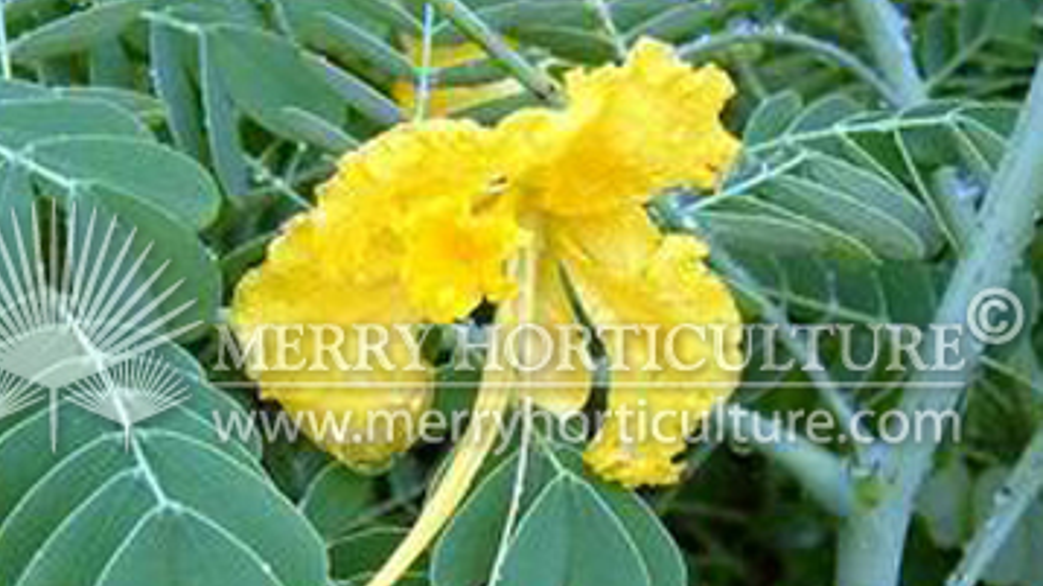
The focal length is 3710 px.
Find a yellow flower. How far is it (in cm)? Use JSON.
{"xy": [511, 258], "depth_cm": 36.1}
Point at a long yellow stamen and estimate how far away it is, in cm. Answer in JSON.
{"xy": [429, 511], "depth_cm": 34.6}
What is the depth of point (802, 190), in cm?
39.4
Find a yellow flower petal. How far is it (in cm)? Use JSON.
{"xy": [377, 284], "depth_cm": 36.2}
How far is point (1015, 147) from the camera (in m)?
0.401
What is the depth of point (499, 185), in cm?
35.7
